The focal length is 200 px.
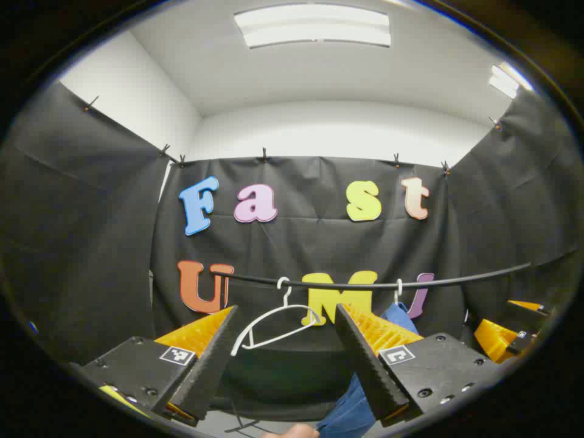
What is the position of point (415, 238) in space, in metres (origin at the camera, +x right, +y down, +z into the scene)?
(0.592, 0.100, 0.798)

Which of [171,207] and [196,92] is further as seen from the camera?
[196,92]

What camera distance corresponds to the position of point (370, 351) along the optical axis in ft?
0.220

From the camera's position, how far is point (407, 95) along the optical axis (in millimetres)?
1446

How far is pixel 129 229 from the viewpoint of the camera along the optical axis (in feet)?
2.009

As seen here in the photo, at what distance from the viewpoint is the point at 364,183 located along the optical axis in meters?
0.866

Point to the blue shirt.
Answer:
(356, 401)

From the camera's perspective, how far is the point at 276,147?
1578 millimetres

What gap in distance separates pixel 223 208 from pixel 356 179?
25.72 inches

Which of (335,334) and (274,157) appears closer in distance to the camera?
(335,334)

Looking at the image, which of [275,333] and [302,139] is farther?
[302,139]

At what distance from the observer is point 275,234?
84.3cm

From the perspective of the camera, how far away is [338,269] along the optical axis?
0.779 metres

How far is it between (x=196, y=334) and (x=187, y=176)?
3.348ft

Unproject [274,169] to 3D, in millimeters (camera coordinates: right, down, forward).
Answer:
(-87, -276, 921)

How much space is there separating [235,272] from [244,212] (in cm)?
31.2

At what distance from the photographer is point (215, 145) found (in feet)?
5.378

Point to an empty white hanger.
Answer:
(274, 325)

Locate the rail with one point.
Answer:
[389,285]

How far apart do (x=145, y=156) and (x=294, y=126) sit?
135.8 centimetres
